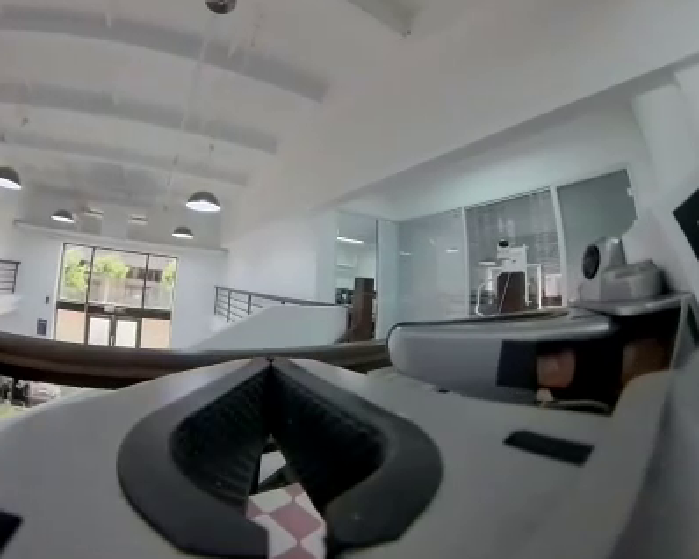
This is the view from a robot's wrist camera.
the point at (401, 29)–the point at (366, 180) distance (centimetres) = 146
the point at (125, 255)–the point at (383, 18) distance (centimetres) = 602
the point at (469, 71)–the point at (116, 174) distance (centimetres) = 551
